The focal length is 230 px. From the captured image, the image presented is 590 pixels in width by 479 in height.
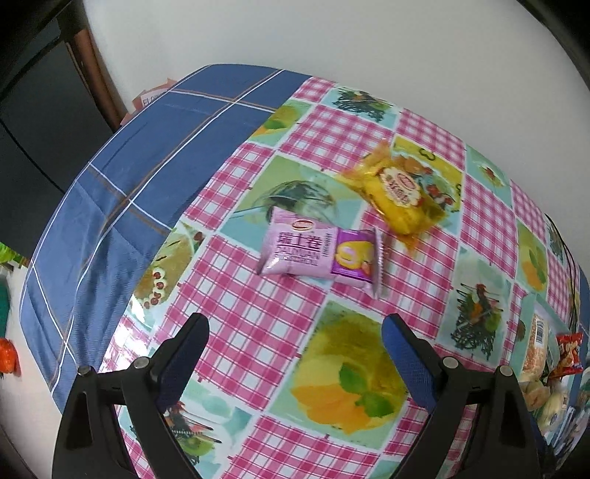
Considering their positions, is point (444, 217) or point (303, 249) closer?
point (303, 249)

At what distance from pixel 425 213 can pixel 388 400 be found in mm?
180

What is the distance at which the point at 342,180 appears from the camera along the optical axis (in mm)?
243

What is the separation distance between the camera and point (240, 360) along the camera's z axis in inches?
6.95

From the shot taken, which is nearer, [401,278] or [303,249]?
[303,249]

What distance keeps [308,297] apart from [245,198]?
4.83 inches

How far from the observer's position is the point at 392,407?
0.161 metres

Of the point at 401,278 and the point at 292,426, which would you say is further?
the point at 401,278

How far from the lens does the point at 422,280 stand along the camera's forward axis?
20.5 centimetres

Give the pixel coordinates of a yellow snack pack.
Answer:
(399, 191)

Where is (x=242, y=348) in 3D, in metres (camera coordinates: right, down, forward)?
(-0.044, 0.082, 0.181)

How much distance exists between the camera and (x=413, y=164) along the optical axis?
254 mm

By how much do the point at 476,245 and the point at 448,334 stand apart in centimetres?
12.2

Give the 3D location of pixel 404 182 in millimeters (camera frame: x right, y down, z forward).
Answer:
(102, -65, 185)

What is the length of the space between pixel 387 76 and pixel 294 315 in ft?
1.309

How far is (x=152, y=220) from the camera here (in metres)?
0.224

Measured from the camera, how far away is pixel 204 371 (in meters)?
0.171

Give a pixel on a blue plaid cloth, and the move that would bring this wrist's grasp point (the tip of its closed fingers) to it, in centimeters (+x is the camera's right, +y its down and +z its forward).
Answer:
(121, 191), offset (-23.8, -12.0, 10.8)

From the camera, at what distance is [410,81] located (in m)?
0.260
